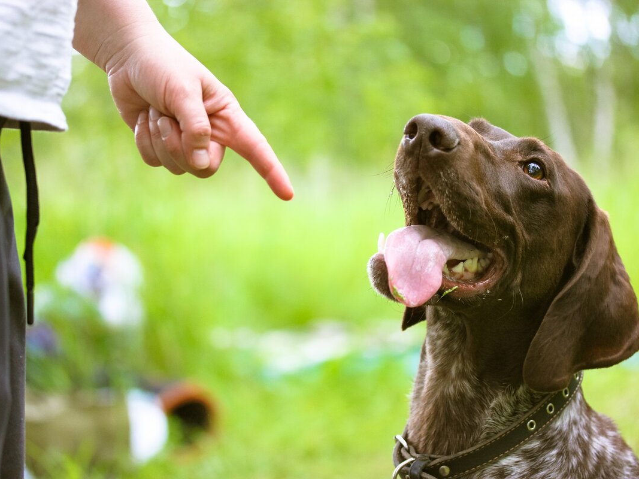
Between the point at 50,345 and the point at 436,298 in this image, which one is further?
the point at 50,345

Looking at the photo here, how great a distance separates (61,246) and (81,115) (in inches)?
51.0

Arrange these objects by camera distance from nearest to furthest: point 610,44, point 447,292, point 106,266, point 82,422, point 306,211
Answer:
point 447,292, point 82,422, point 106,266, point 306,211, point 610,44

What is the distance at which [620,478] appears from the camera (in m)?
2.56

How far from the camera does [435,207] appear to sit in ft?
8.31

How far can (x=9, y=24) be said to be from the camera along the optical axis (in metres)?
1.31

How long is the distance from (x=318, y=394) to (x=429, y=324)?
3804 millimetres

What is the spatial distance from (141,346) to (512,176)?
4001 millimetres

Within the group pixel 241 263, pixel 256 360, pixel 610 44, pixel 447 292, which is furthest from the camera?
pixel 610 44

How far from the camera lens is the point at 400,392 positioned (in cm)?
643

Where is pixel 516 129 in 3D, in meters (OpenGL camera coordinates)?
(4.41, 2.48, -17.33)

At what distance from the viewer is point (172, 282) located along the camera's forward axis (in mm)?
6456

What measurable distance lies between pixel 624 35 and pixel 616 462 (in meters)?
15.0

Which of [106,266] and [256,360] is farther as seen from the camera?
[256,360]

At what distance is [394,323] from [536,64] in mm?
11581

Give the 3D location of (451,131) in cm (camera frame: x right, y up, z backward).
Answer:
(40, 32, -231)

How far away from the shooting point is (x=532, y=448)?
2.48 metres

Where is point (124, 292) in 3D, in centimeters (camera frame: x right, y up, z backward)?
(-147, -40, -579)

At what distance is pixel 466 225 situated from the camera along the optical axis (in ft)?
7.92

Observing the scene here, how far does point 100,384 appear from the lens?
517 cm

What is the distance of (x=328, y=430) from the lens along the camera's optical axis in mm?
5798

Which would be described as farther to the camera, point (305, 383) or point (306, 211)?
point (306, 211)

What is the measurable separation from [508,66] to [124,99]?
1717 cm
